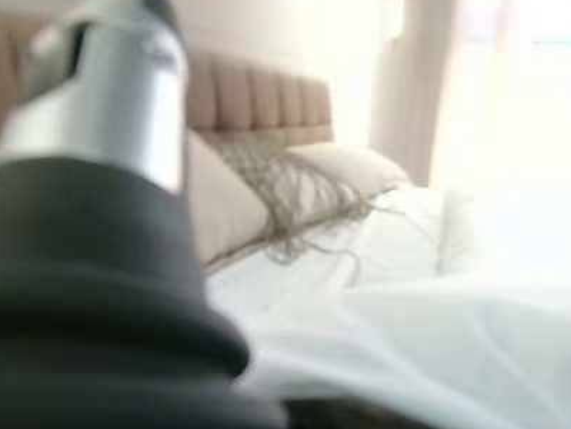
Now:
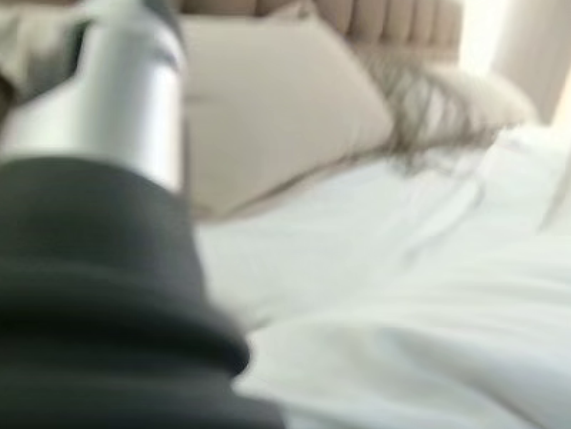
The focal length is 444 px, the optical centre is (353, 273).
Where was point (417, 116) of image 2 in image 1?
[291, 200]
